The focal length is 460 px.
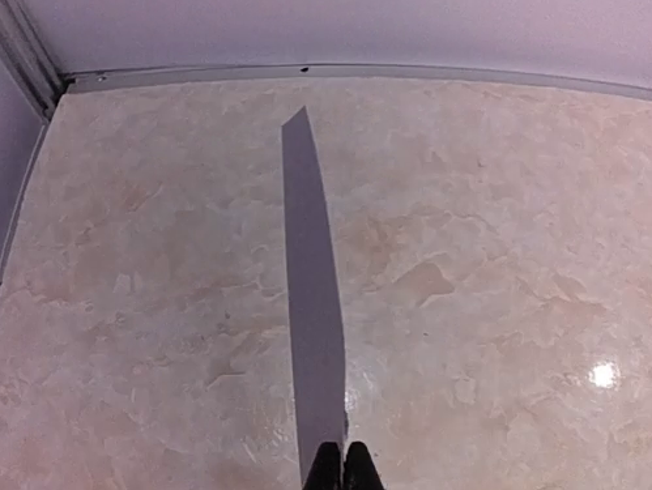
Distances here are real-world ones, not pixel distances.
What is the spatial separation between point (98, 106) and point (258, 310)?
252mm

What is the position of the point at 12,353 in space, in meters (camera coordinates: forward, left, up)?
(0.289, 0.238, -0.084)

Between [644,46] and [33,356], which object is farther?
[644,46]

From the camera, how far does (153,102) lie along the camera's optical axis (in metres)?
0.38

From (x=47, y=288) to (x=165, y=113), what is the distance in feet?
0.59

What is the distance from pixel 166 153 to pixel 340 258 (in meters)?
0.17

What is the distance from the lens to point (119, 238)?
0.33 m

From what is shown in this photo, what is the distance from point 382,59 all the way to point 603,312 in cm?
29.7

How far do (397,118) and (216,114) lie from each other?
0.15 m

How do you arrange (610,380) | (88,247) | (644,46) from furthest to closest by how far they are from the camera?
(644,46) → (88,247) → (610,380)

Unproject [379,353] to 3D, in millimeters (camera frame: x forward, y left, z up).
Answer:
(293, -34, -70)

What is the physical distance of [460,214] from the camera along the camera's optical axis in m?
0.33

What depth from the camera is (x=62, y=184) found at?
0.35 meters

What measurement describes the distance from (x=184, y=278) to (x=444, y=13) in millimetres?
307

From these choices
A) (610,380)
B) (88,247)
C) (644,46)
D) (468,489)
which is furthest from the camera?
(644,46)

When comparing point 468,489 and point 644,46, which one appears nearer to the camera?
point 468,489

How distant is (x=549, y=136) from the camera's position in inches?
14.42

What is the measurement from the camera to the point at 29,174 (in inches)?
14.72

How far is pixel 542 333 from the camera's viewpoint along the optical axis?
0.29 meters

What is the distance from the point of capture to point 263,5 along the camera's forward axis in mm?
356

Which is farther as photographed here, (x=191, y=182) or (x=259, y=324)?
(x=191, y=182)

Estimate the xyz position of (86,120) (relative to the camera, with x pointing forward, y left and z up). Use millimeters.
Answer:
(377, 221, 113)

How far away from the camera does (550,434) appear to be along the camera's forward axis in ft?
0.87
